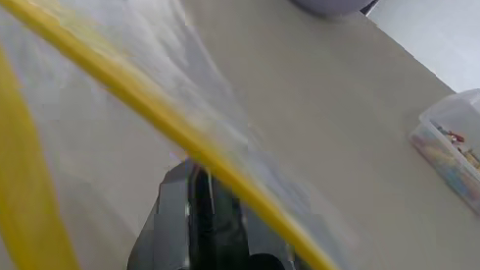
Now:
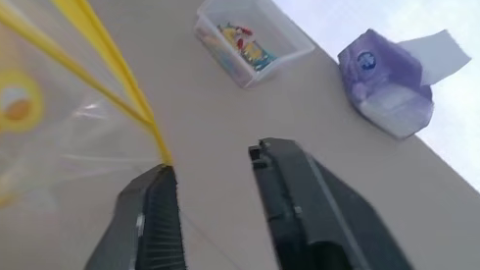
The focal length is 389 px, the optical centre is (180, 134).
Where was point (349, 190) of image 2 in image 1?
on the gripper
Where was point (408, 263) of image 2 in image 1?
on the gripper
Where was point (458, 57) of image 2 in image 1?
out of view
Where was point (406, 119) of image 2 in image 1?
out of view
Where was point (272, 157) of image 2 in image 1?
on the gripper
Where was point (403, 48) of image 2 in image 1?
out of view
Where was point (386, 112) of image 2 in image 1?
out of view
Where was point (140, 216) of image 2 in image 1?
on the gripper
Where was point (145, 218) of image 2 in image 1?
on the gripper
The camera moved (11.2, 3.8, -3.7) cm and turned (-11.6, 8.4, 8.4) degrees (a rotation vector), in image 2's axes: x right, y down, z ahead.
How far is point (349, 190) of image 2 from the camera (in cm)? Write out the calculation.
In image 1: it moves with the camera, so can't triangulate
Depth by eye ≈ 6.9 cm
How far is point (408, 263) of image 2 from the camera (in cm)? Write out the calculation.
In image 1: it moves with the camera, so can't triangulate
Depth by eye ≈ 5.8 cm
